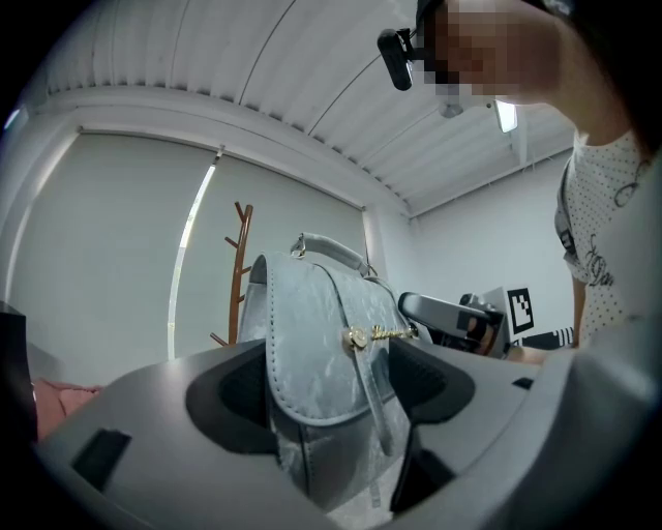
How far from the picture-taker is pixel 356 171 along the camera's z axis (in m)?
1.624

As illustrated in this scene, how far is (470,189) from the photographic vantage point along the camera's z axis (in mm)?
1643

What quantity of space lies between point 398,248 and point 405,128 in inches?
54.98

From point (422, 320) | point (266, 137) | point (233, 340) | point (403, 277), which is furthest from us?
point (403, 277)

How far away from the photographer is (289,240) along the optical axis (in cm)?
123.5

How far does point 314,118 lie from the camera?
1101 millimetres

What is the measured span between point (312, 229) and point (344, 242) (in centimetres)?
40.2

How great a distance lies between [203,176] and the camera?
871 mm

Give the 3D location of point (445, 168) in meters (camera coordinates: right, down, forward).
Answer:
(1.456, -1.236, 1.571)

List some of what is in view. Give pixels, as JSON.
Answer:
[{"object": "backpack", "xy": [321, 341]}]

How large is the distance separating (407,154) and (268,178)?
1524mm

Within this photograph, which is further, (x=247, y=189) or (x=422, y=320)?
(x=247, y=189)

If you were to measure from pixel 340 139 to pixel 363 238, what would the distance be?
1.140 meters

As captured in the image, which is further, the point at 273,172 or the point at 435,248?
the point at 435,248

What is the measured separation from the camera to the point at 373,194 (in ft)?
6.163

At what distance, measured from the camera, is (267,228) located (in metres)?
1.136

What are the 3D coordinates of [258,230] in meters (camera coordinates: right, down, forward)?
(-0.556, -0.249, 1.085)

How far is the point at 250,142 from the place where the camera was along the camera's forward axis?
1.029 metres
